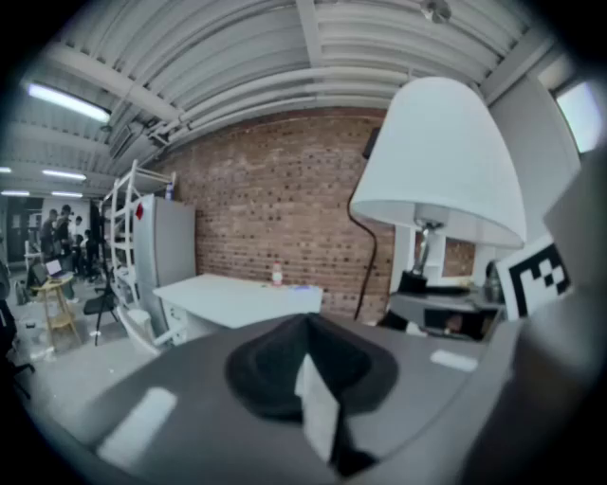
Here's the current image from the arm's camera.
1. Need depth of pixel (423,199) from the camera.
0.08 m
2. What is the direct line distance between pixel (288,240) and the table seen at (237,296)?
0.64 m
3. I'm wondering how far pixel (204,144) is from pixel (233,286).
1.83 m
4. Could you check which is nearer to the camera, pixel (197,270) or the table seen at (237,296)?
the table seen at (237,296)
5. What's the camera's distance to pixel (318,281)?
1.26 m
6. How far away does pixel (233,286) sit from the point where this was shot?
1.07 m
